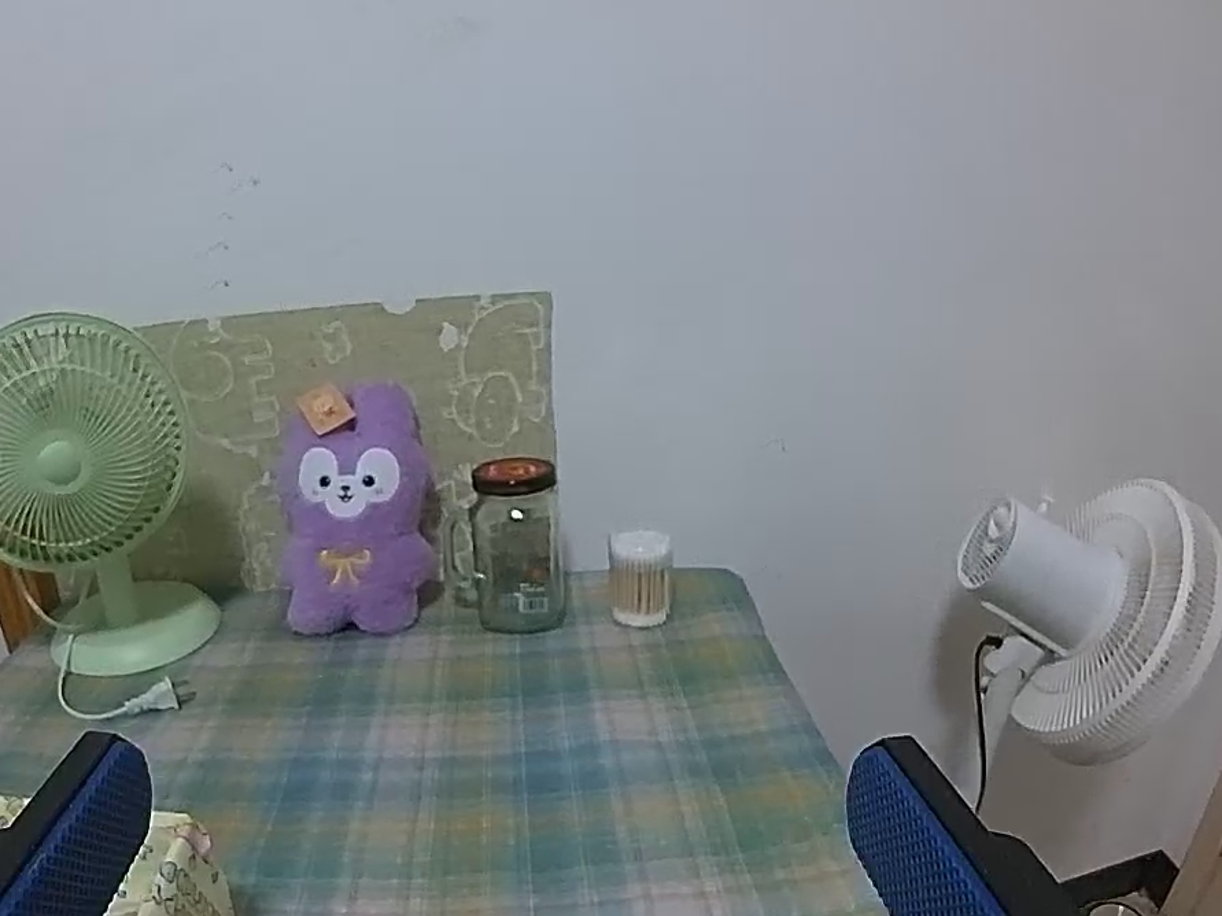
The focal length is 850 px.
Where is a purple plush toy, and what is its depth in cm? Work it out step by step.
Position in the image: (354, 490)
Edge pixels: (287, 513), (422, 506)
Apparent size = √((422 − 287)² + (513 − 506)²) = 135 px
Physical size ≈ 12.3 cm
Distance from the camera = focal length × physical size ÷ apparent size = 850 × 12.3 ÷ 135 = 77.4 cm
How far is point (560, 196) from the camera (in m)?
0.737
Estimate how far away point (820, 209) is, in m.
0.735
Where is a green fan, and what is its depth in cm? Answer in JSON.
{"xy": [58, 428], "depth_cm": 59.2}
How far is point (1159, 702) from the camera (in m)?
0.554
